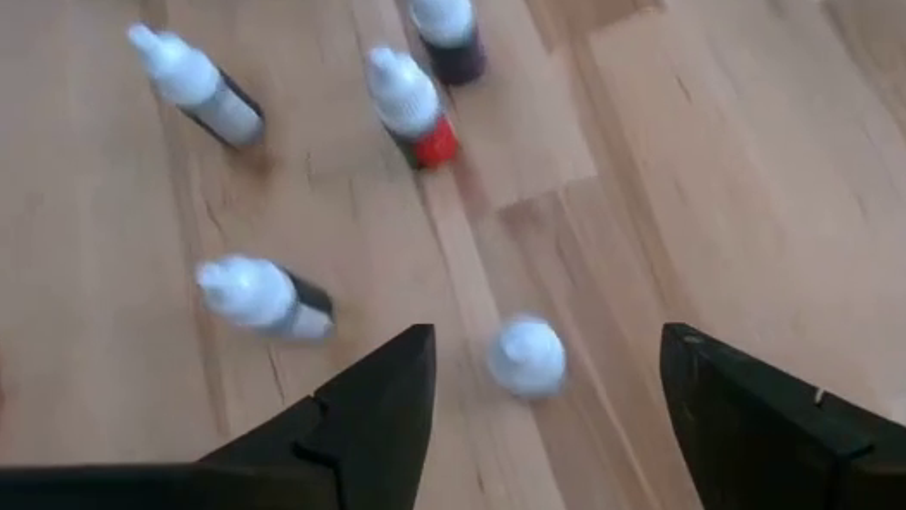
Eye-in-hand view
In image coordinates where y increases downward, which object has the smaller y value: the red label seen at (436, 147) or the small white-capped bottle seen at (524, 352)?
the red label
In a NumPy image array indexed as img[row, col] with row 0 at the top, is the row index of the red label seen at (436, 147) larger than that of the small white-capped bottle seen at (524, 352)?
no
